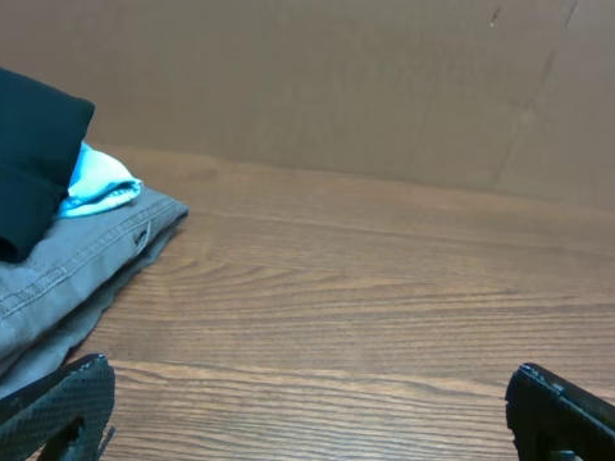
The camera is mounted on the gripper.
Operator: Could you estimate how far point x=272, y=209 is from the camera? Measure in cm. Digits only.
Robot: 50.2
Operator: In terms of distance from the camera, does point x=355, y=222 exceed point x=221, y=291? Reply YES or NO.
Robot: YES
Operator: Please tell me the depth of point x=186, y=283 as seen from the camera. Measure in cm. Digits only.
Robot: 36.6
